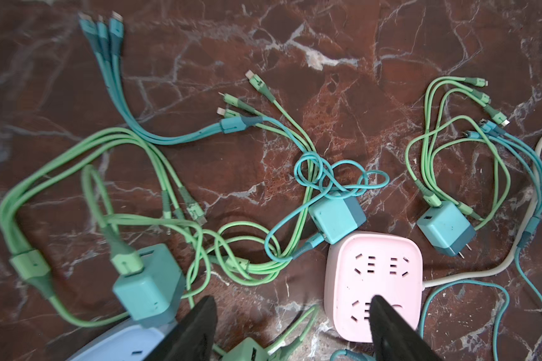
the socket at (375, 262) side relative to gripper (left/right) ... Right
side shift to align with the plug at (444, 225) ... Right 0.171 metres
the socket at (375, 262) along-axis distance ahead of gripper ... 0.096 metres
jaw tips to the plug at (444, 225) forward along the approach axis ... 0.129 metres
